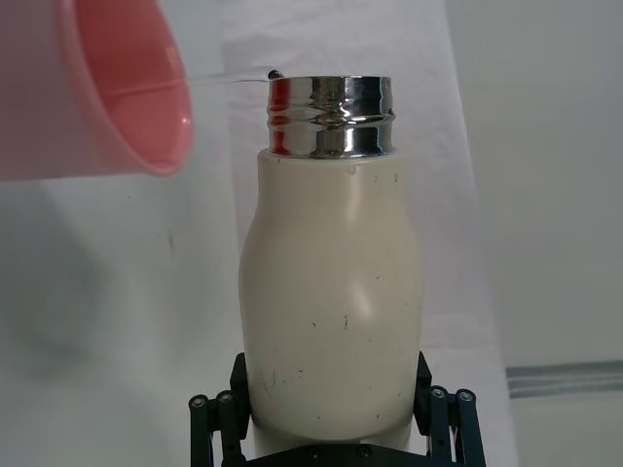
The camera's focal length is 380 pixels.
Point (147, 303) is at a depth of 24 centimetres.
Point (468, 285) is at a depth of 49 centimetres.
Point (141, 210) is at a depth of 24 centimetres.
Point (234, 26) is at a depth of 57 centimetres.
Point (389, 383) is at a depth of 13 centimetres.
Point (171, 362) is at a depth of 26 centimetres.
